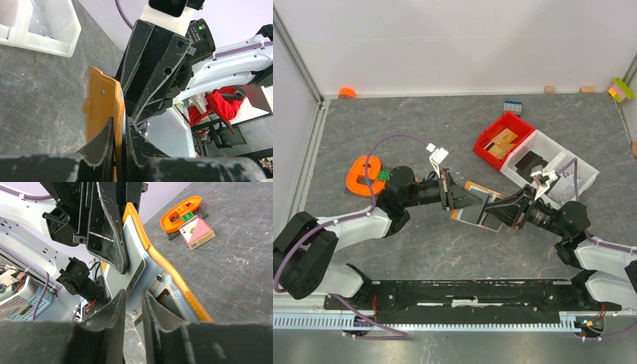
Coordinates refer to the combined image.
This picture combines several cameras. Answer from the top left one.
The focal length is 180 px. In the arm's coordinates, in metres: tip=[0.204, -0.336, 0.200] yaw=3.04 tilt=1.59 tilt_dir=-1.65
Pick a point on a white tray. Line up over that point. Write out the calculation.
White tray: pixel (47, 30)
Spot straight below the gripper: (16, 173)
Error right in the image ~ -0.050 m (as if seen from straight overhead; perspective puts the point's pixel right of the landing spot)
Error up in the image ~ 0.297 m
Image right, in the arm's axes = (cos(yaw), sin(yaw)) = (cos(3.04), sin(3.04)) = (-0.995, 0.101)
Image up, in the arm's axes = (-sin(yaw), cos(yaw)) = (-0.101, -0.995)
Move = error right * image right + error up * image up = -0.050 * (-0.995, 0.101) + 0.297 * (-0.101, -0.995) = (0.020, -0.301) m
Goal = tip + move = (0.204, -0.336) + (0.020, -0.301) = (0.224, -0.637) m
Distance to move = sqrt(0.020**2 + (-0.301)**2) = 0.302 m
Lined up before moving (within 0.02 m)? 0.302 >= 0.02, so no
